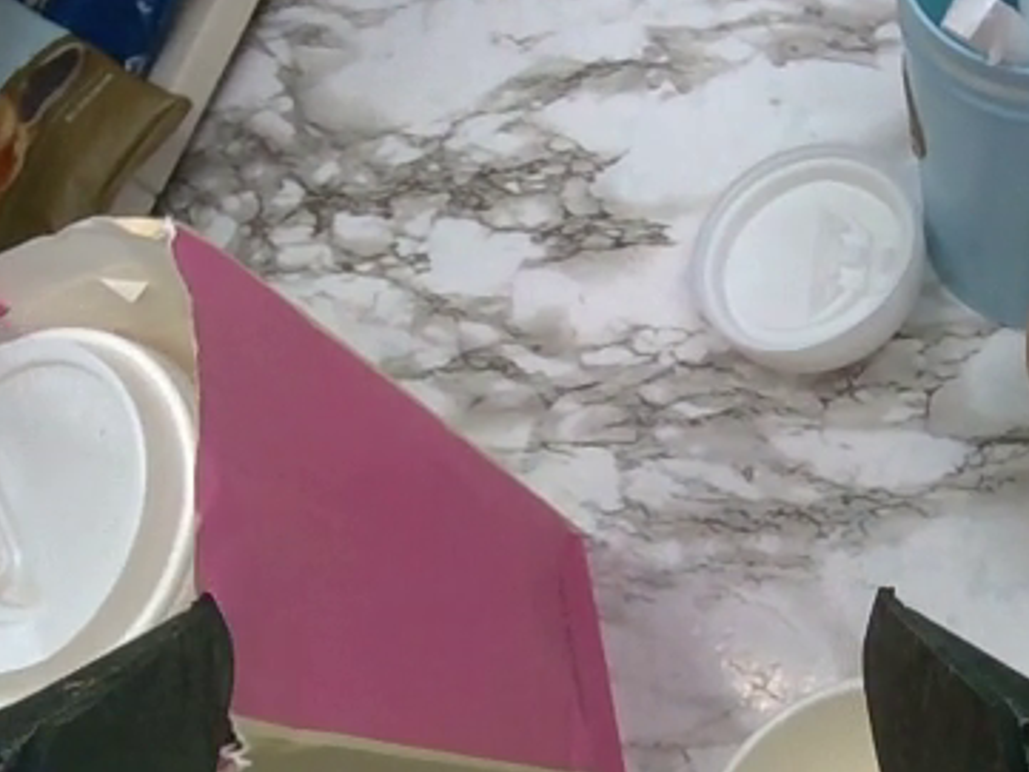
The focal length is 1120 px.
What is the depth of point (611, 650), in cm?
45.6
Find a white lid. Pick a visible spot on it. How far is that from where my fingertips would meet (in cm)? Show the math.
Where the fingertips would meet: at (543, 641), depth ≈ 14.9 cm
White lid: at (805, 272), depth ≈ 45.4 cm
Forward = object depth − fingertip depth = 45.4 − 14.9 = 30.5 cm
Right of the fingertips ≈ 9.4 cm
Down from the fingertips ≈ -10.9 cm
Distance = √(forward² + right² + down²) = √(30.5² + 9.4² + (-10.9)²) = 33.7 cm
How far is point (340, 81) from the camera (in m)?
0.608
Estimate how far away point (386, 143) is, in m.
0.583
